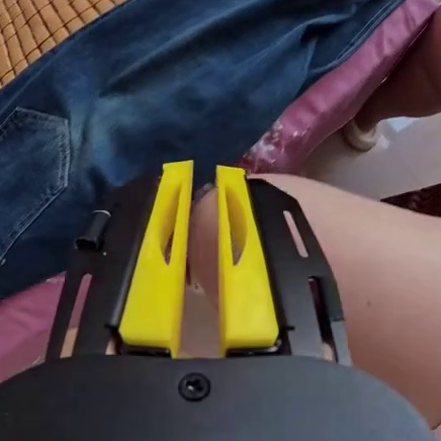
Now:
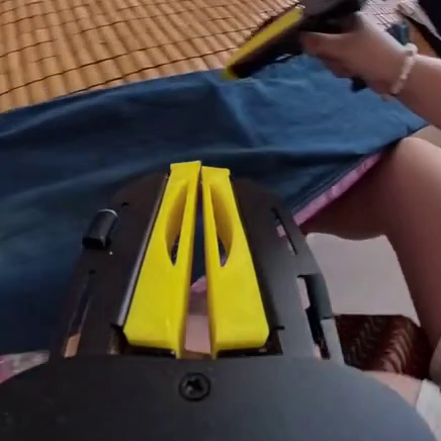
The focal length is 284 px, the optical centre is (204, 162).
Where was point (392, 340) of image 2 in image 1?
out of view
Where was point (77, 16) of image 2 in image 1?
out of view
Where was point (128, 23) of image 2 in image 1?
out of view
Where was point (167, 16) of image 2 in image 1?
out of view
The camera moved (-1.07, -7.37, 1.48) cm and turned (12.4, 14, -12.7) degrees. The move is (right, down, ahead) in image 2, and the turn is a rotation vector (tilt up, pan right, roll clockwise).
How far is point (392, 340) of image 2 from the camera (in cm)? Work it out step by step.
Match in image 1: out of view, so can't triangulate
Estimated depth ≈ 31.9 cm
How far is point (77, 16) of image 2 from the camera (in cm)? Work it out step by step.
Match in image 1: out of view, so can't triangulate
Estimated depth ≈ 43.6 cm
